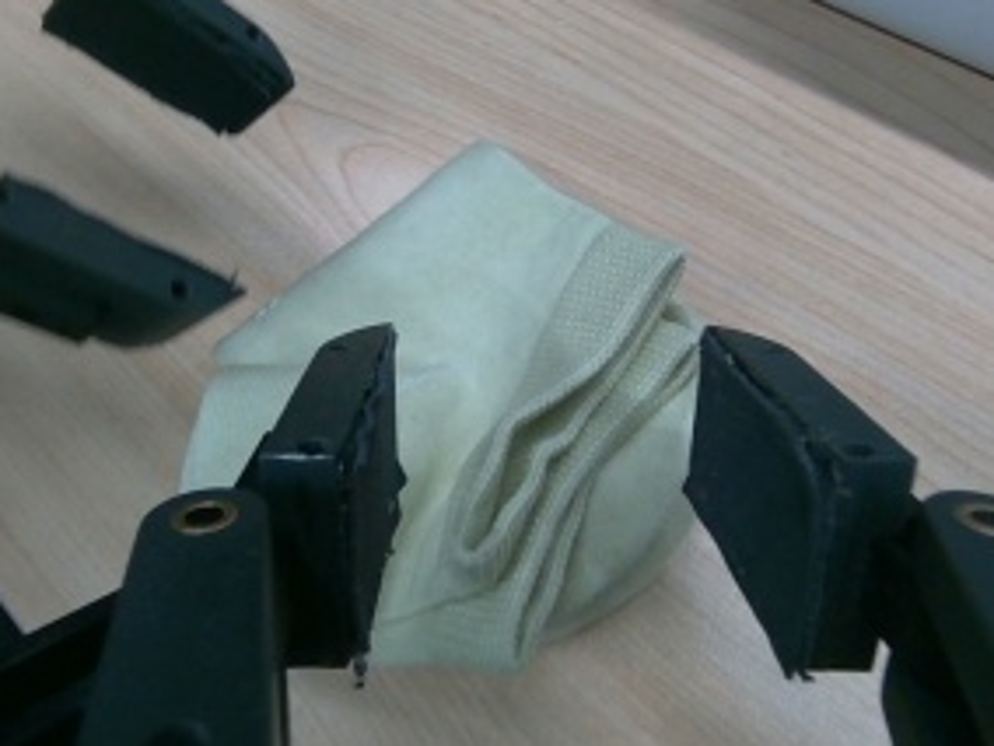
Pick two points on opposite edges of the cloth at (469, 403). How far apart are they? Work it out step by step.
Actual span: about 8.9 cm
Edge pixels: (322, 267), (651, 572)
Span in pixels = sqrt((651 - 322)^2 + (572 - 267)^2) = 449 px
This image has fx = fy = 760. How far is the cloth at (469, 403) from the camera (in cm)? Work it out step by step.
Distance = focal length * actual span / span in pixels = 760 * 8.9 / 449 = 15.1 cm
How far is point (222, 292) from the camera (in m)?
0.129
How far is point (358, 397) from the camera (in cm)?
8.1
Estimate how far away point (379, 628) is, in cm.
10.9
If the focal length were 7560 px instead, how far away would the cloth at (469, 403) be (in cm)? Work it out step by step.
Distance = focal length * actual span / span in pixels = 7560 * 8.9 / 449 = 149.9 cm
